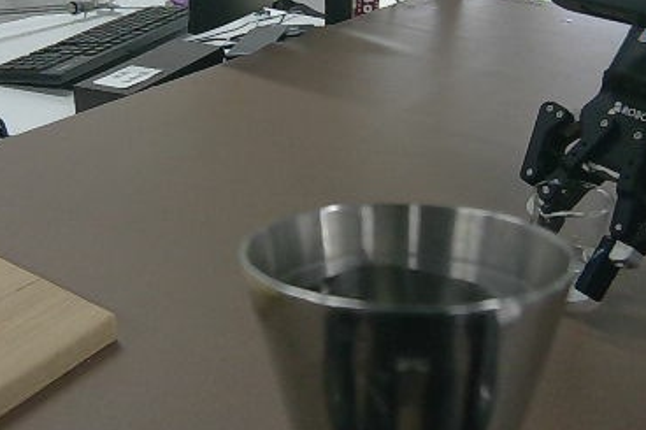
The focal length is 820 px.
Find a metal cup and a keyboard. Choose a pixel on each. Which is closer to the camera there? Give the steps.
Metal cup: at (408, 318), depth ≈ 9.8 cm
Keyboard: at (95, 50), depth ≈ 125.6 cm
Compare the depths: 9.8 < 125.6
Closer to the camera: metal cup
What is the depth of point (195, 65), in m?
1.094
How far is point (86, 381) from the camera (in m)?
0.429
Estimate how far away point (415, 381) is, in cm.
10.1
